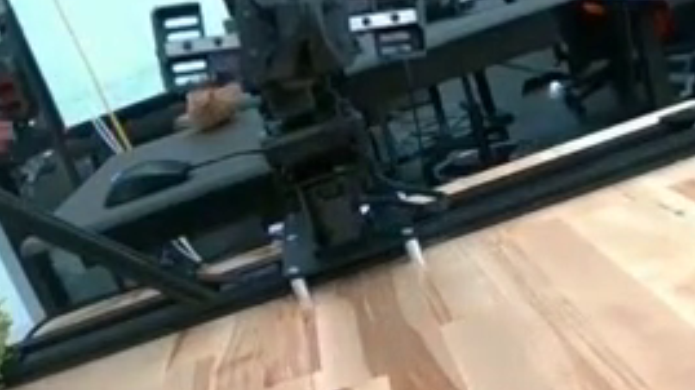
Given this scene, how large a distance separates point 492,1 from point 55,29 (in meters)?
1.70

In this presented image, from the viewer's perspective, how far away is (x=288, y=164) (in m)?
0.72

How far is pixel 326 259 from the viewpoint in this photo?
0.76 metres

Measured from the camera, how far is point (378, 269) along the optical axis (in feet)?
2.47

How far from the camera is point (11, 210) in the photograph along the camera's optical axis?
29.83 inches

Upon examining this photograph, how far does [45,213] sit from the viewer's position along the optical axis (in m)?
0.77

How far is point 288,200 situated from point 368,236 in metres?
0.08

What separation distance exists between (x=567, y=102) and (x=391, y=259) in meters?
2.31

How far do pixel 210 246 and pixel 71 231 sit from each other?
0.20 metres

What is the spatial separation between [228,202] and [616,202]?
0.42 m

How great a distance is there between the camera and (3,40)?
8.964 feet

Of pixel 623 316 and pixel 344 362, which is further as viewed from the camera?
pixel 344 362

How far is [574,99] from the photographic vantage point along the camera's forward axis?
9.577 feet

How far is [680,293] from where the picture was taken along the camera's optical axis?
526mm

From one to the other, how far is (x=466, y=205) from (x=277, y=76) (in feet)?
1.01

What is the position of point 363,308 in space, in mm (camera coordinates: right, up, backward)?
(12, -93, -674)

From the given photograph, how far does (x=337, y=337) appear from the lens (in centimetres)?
63.3

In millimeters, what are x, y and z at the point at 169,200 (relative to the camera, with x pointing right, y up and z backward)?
(-204, -8, -964)

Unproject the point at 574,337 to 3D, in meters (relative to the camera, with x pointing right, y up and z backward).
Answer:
(0.140, -0.089, -0.514)
